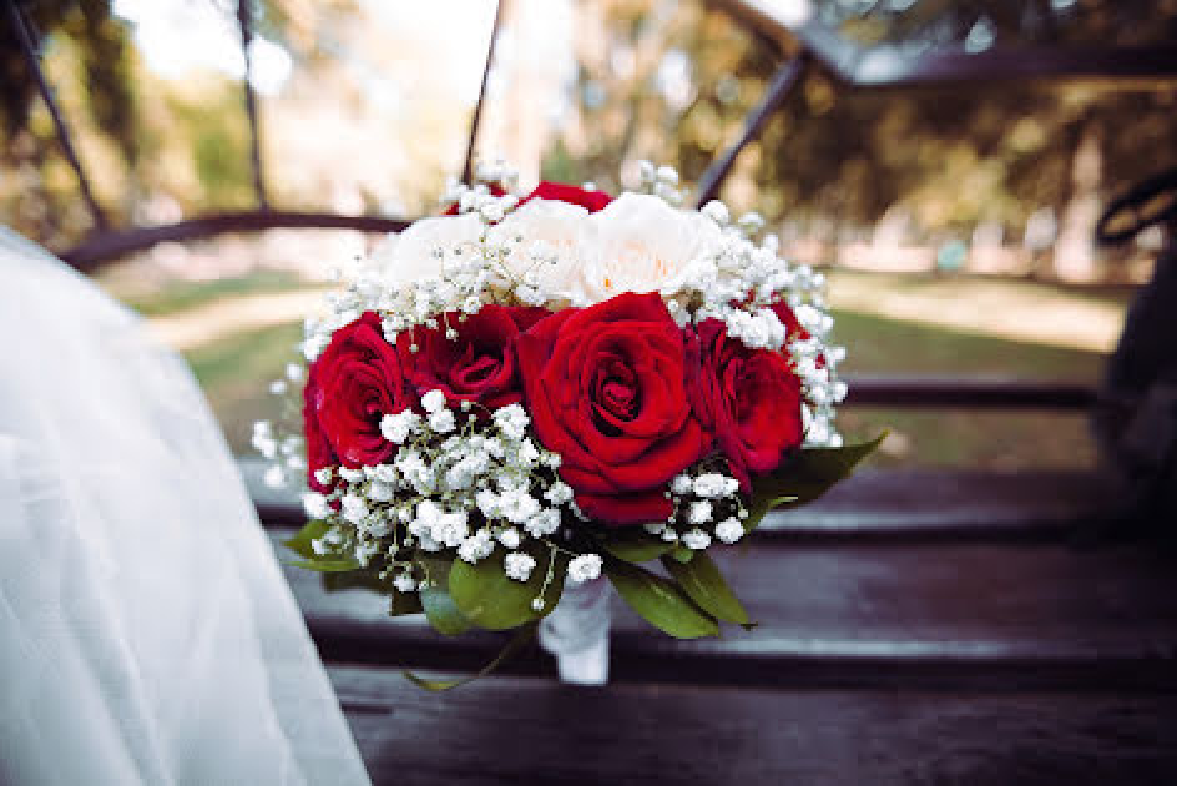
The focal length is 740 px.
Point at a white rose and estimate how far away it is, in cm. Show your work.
Pixel: (642, 248)
Edge pixels: (582, 265), (716, 228)
Span in the image = √((716 − 582)² + (265 − 228)²) = 139 px
Actual span ≈ 5.8 cm
Distance from the camera = focal length × actual span / span in the image = 740 × 5.8 / 139 = 30.9 cm
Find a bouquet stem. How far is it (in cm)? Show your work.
Pixel: (579, 632)
Edge pixels: (579, 684), (584, 582)
Span in the image = √((584 − 579)² + (684 − 582)²) = 102 px
Actual span ≈ 5.3 cm
Distance from the camera = focal length × actual span / span in the image = 740 × 5.3 / 102 = 38.5 cm
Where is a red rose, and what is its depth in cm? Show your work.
Pixel: (614, 405)
Edge pixels: (589, 308), (642, 522)
Span in the image = √((642 − 589)² + (522 − 308)²) = 220 px
Actual span ≈ 8.4 cm
Distance from the camera = focal length × actual span / span in the image = 740 × 8.4 / 220 = 28.3 cm
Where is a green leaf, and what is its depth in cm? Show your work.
Pixel: (806, 477)
Edge pixels: (744, 520), (886, 432)
Span in the image = √((886 − 744)² + (520 − 432)²) = 167 px
Actual span ≈ 7.5 cm
Distance from the camera = focal length × actual span / span in the image = 740 × 7.5 / 167 = 33.2 cm
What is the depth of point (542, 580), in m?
0.30
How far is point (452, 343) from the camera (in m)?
0.31
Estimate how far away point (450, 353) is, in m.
0.31
